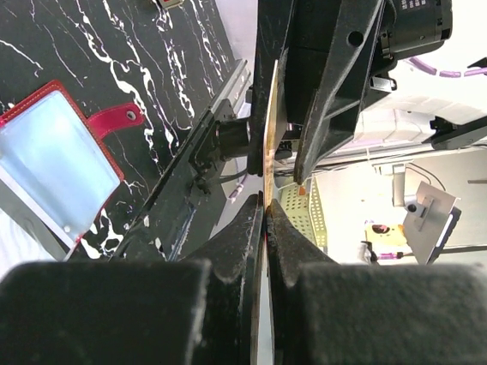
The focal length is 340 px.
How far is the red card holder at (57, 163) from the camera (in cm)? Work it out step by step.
True span: about 9.9 cm
Edge pixels: (24, 99), (115, 188)
Span in pixels = sqrt((115 - 24)^2 + (188 - 99)^2) = 127 px
Distance from the camera = focal length * true span / span in pixels = 340 * 9.9 / 127 = 26.5 cm
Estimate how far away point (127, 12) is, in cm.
37.0
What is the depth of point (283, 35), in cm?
17.7
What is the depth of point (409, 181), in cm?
90.6
